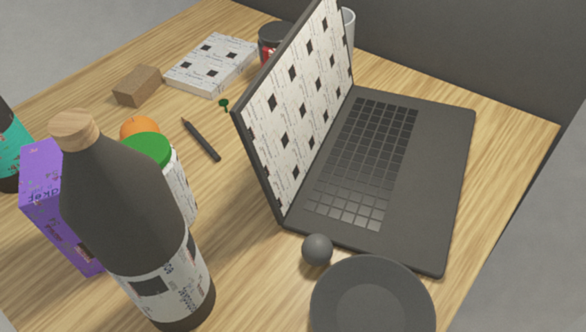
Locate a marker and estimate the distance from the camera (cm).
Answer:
(202,140), 70.1 cm

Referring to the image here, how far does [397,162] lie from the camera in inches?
25.35

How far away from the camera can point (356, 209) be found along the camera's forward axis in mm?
590

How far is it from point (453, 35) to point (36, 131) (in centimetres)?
77.4

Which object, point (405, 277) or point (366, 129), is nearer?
point (405, 277)

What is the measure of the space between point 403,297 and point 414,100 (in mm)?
369

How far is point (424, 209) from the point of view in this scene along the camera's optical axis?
58.5 centimetres

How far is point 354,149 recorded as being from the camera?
667 millimetres

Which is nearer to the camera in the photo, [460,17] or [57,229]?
[57,229]

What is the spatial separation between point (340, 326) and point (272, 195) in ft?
0.594

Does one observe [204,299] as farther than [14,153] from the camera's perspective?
No

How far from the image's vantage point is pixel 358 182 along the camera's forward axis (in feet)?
2.039

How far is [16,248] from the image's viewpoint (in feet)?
1.955

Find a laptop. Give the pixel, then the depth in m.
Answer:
[352,150], 0.665 m

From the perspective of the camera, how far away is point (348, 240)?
0.559 m

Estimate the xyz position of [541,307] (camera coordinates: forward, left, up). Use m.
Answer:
(1.347, -0.811, -0.461)

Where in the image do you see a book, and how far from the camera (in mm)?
(212, 66), 824 mm

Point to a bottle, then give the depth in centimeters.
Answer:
(131, 223), 33.2 centimeters

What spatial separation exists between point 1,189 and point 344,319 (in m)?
0.568

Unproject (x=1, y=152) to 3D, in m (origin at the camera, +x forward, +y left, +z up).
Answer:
(0.606, 0.429, 0.020)

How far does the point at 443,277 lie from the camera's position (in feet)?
1.738
